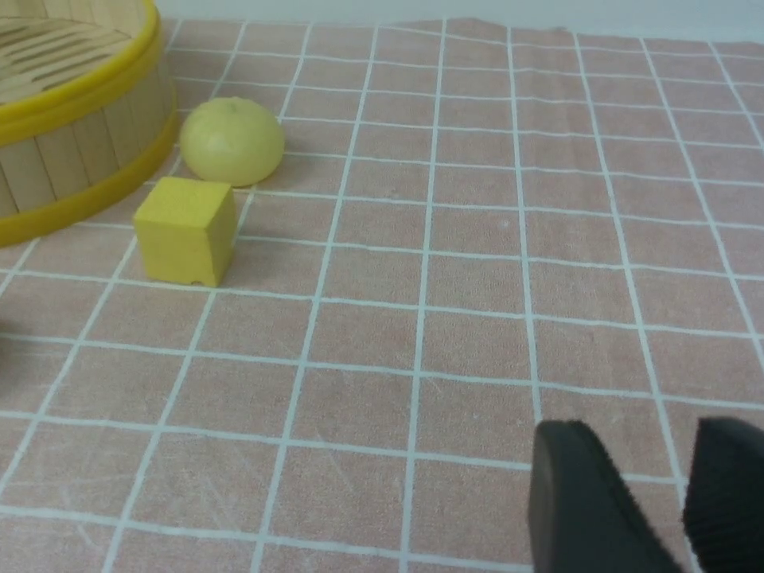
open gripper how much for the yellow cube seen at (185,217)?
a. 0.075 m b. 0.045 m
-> b
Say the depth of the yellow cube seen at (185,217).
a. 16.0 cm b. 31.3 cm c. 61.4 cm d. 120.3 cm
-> b
